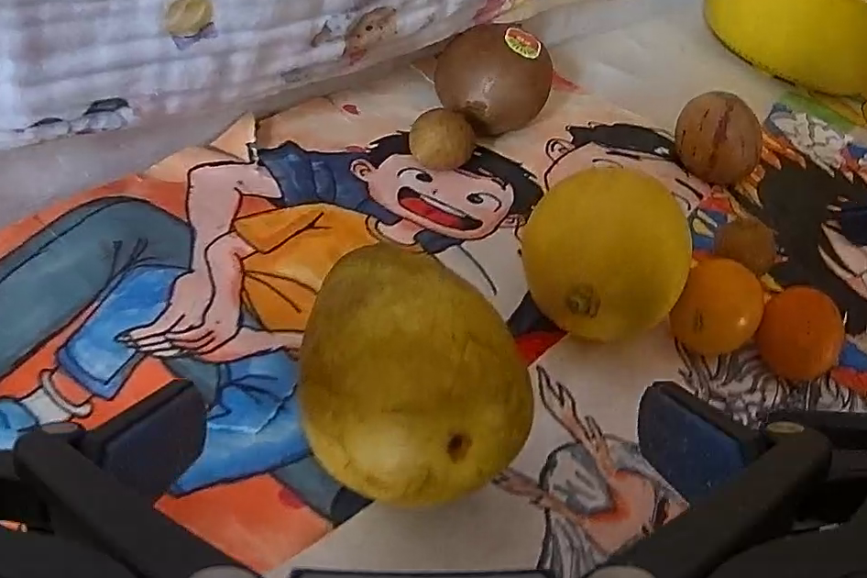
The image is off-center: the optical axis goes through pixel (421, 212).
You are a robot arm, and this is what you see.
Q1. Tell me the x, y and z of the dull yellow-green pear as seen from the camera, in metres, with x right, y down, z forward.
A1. (-0.002, 0.031, 0.134)

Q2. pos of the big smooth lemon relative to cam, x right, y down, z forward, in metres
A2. (0.053, 0.008, 0.192)

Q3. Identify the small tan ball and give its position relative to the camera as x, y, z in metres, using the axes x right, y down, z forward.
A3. (0.009, -0.035, 0.280)

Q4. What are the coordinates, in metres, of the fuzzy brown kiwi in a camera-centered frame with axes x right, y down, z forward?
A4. (0.033, -0.064, 0.299)

